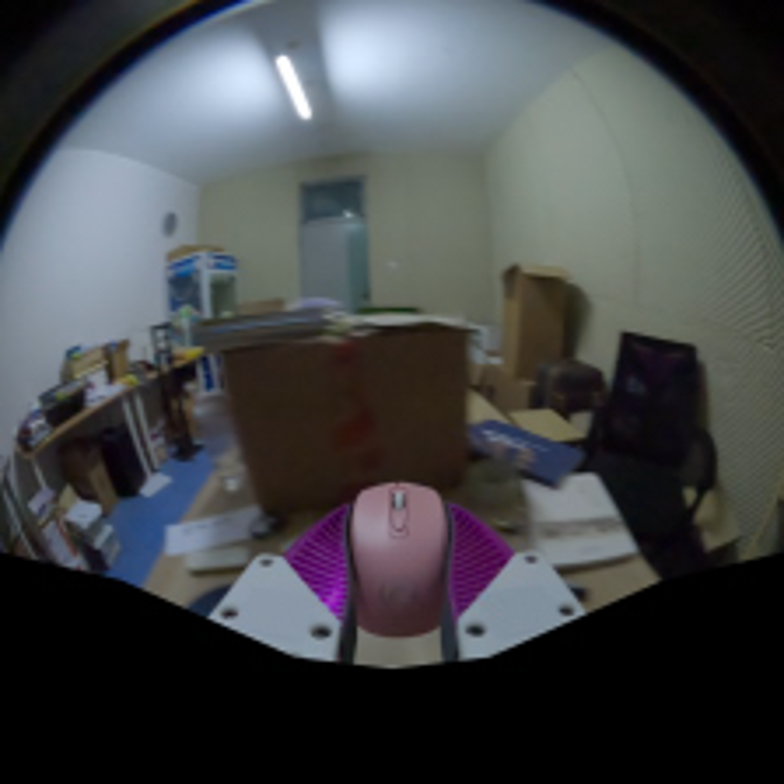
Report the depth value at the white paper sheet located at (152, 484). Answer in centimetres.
167.5 centimetres.
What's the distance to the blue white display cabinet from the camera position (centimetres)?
271.5 centimetres.
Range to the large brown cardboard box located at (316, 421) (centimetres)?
48.0 centimetres.
